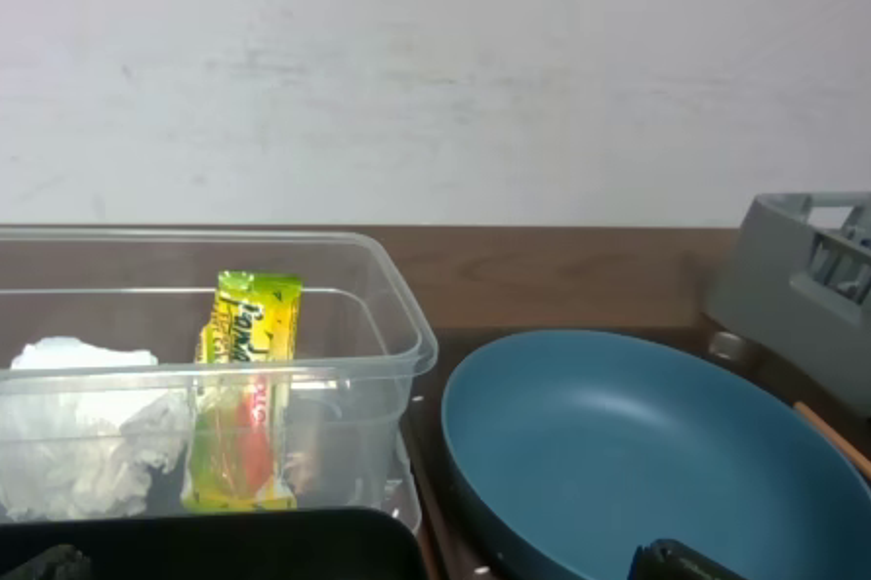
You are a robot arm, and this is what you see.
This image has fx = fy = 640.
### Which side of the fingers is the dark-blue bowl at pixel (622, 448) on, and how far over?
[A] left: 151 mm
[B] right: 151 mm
B

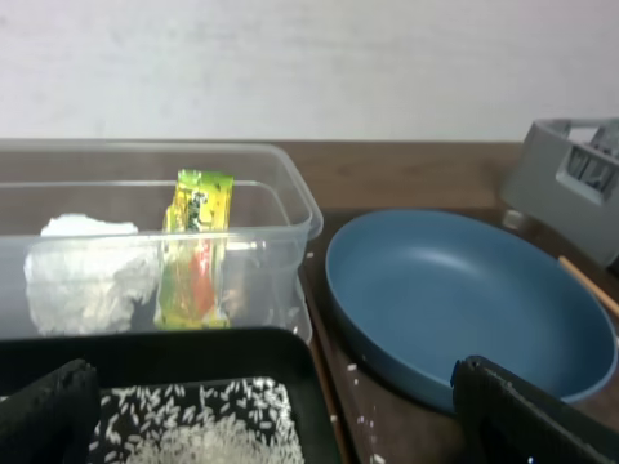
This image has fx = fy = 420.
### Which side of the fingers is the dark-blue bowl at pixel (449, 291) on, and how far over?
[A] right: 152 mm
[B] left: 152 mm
A

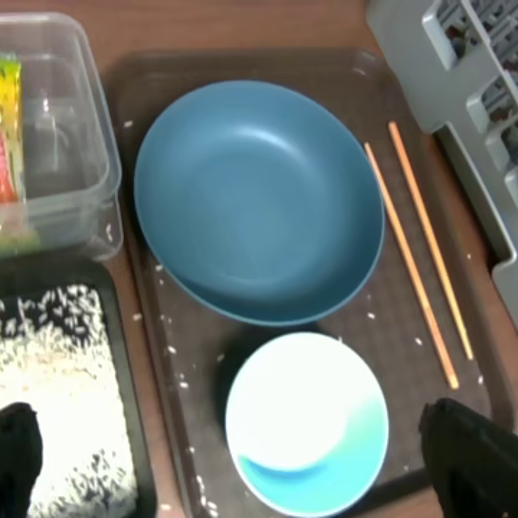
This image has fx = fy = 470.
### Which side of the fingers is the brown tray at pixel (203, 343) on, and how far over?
Left: 19 mm

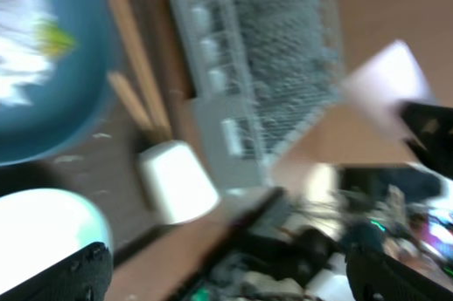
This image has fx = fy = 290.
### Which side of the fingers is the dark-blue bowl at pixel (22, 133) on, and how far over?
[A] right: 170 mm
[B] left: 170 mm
B

